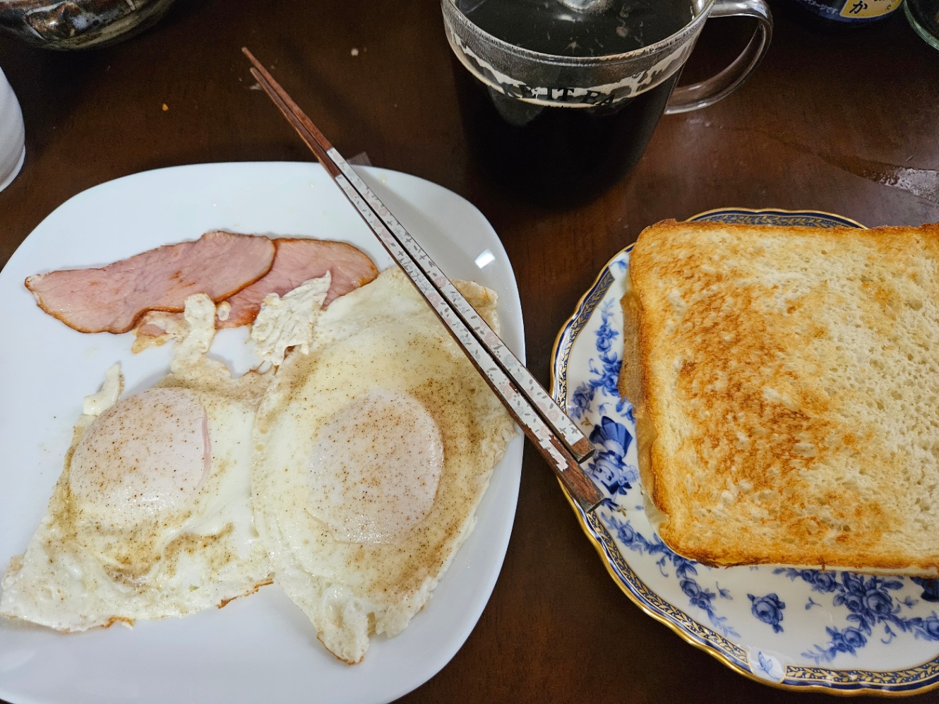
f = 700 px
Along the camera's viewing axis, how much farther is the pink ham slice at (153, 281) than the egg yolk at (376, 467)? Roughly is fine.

Around 5 cm deeper.

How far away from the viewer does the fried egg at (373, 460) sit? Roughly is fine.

Looks like 25 cm.

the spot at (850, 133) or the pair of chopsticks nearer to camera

Looks like the pair of chopsticks.

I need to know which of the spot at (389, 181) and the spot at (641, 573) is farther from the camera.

the spot at (389, 181)

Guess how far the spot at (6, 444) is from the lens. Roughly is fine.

Depth: 26 cm.

